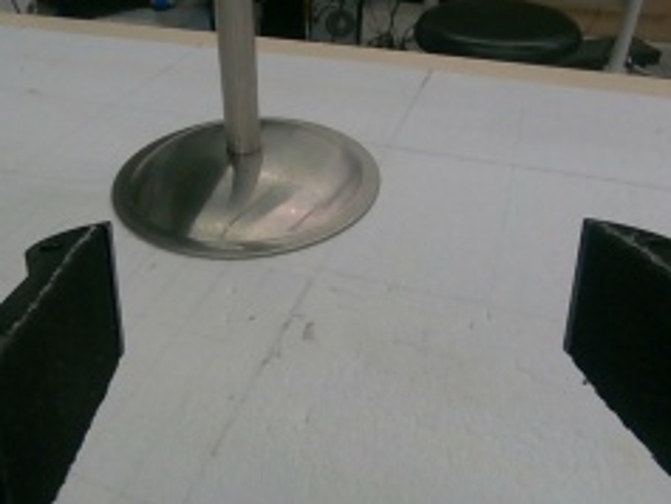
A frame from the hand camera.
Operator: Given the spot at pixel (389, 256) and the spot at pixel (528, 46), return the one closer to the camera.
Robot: The spot at pixel (389, 256)
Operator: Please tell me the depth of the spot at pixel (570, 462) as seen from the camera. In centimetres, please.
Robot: Approximately 20.4cm
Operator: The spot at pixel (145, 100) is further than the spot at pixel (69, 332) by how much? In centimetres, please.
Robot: Approximately 34.9cm
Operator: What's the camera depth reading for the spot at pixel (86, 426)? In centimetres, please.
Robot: Approximately 8.5cm
